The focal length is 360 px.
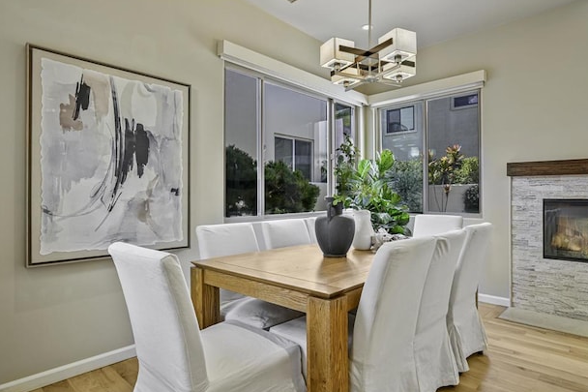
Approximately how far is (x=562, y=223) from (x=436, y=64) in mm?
2296

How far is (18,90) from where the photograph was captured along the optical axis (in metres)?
2.17

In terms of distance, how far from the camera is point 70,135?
7.69 ft

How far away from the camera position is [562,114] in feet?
11.8

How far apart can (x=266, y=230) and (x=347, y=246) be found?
0.75 metres

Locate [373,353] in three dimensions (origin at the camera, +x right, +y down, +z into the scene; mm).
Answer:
(357, 706, 1619)

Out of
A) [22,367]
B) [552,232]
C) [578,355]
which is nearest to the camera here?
[22,367]

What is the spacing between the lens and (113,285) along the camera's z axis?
8.55 ft

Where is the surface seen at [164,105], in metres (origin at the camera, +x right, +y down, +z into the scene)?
(-1.02, -0.71, 2.86)

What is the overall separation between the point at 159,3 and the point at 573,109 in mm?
3887

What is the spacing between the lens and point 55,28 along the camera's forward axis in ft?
7.60

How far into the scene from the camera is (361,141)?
5233 mm

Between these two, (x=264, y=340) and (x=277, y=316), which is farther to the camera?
(x=277, y=316)

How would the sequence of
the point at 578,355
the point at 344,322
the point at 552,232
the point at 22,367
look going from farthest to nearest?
the point at 552,232 > the point at 578,355 > the point at 22,367 > the point at 344,322

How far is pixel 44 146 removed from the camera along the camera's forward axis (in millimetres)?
2238

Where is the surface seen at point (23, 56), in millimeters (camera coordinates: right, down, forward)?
(-1635, -842, 2188)

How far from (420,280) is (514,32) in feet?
11.5

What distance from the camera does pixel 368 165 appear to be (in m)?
4.84

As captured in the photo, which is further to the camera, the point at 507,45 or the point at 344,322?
the point at 507,45

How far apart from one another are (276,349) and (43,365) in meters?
1.64

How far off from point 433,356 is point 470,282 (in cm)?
68

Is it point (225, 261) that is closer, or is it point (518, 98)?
point (225, 261)

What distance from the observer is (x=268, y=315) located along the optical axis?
2160 millimetres
